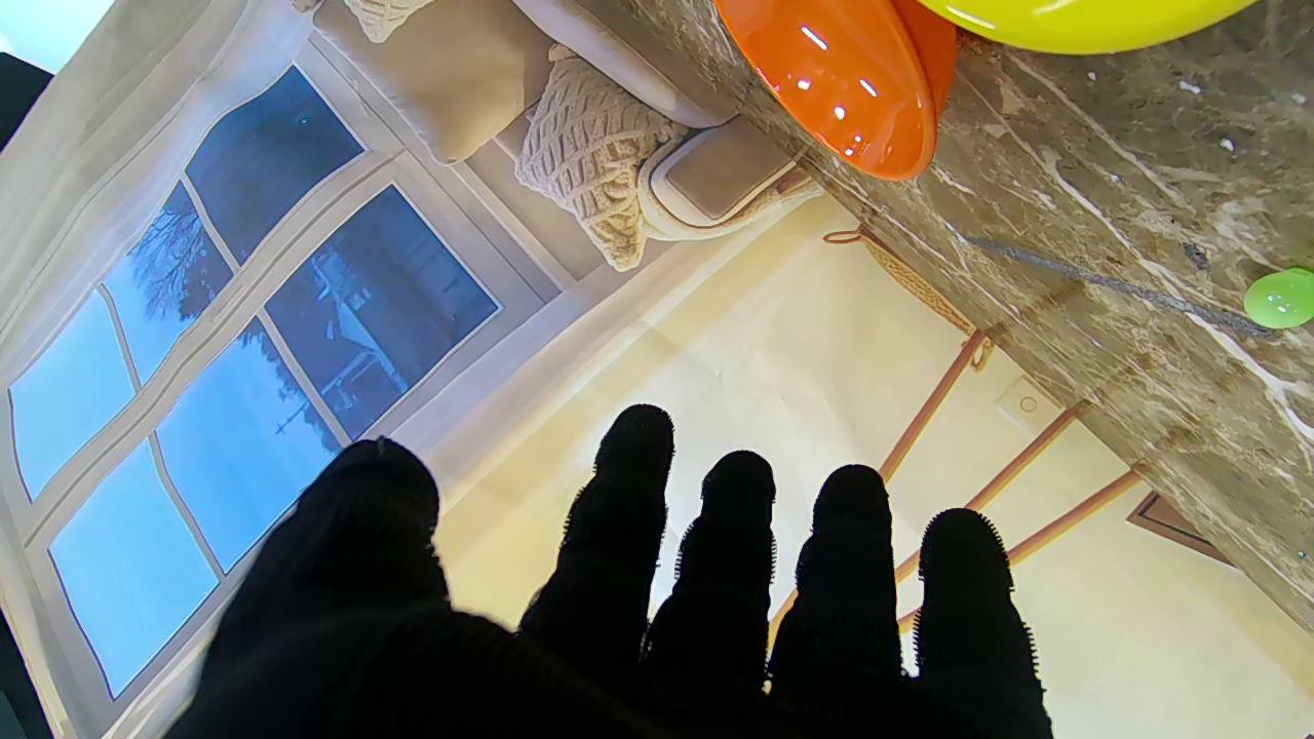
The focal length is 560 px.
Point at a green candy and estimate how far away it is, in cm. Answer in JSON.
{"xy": [1279, 297], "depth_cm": 18.2}
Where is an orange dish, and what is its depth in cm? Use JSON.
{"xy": [853, 82], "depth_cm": 26.4}
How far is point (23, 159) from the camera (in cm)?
73.9
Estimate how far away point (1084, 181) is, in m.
0.237
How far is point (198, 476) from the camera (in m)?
0.612
